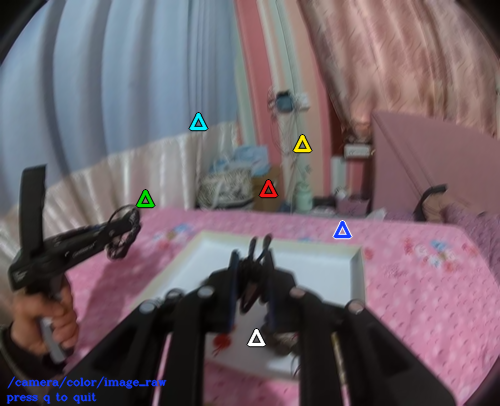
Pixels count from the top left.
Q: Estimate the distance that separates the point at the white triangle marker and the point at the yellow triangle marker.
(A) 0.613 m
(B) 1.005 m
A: (B)
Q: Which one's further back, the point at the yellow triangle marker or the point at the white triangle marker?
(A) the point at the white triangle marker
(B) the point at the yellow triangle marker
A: (B)
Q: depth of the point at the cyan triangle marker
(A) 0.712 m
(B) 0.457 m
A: (A)
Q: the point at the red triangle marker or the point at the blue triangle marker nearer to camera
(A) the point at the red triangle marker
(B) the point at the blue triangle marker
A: (B)
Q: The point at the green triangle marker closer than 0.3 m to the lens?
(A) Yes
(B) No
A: (B)
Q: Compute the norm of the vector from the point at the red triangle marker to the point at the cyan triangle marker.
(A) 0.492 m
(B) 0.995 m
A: (A)
